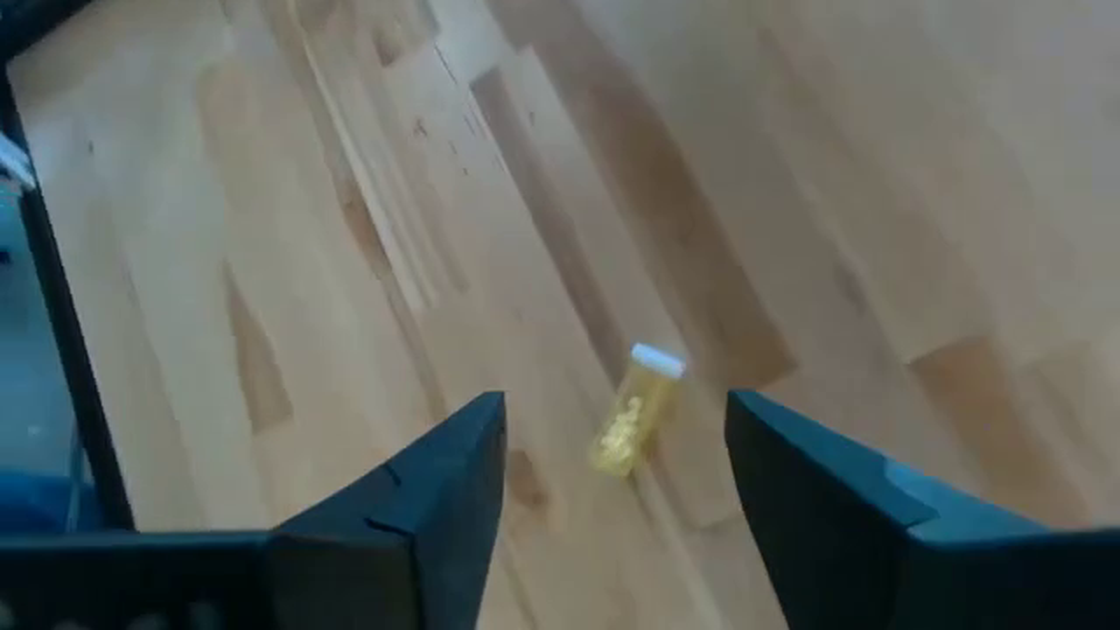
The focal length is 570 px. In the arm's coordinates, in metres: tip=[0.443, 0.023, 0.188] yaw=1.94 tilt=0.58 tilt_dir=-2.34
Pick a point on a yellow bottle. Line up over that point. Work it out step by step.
Yellow bottle: pixel (643, 401)
Where the gripper would land: (687, 410)
Gap right in the picture ≈ -0.023 m
Gap up in the picture ≈ 0.005 m
Picture right, in the arm's axes = (cos(yaw), sin(yaw)) = (cos(1.94), sin(1.94)) = (-0.361, 0.933)
Picture up, in the arm's axes = (-sin(yaw), cos(yaw)) = (-0.933, -0.361)
Move = gap right × picture right + gap up × picture up = -0.023 × (-0.361, 0.933) + 0.005 × (-0.933, -0.361) = (0.004, -0.023) m
Target = tip + move = (0.443, 0.023) + (0.004, -0.023) = (0.447, 0.000) m
Length of the move = √(0.004² + (-0.023)²) = 0.023 m
Lined up to begin with (within 0.02 m)? 0.023 ≥ 0.02, so no
